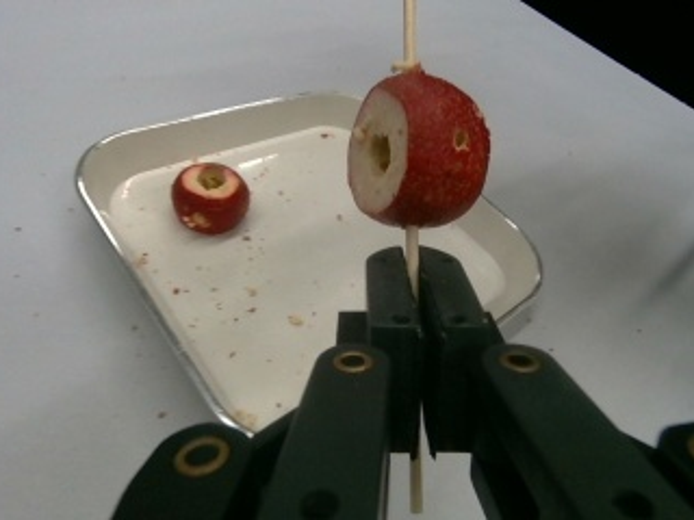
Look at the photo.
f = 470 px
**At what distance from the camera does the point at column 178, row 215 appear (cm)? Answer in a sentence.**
Measured from the camera, the point at column 178, row 215 is 18.3 cm away.

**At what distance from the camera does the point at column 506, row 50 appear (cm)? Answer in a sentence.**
Measured from the camera, the point at column 506, row 50 is 39.5 cm away.

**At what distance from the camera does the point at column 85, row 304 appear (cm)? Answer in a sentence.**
Measured from the camera, the point at column 85, row 304 is 16.2 cm away.

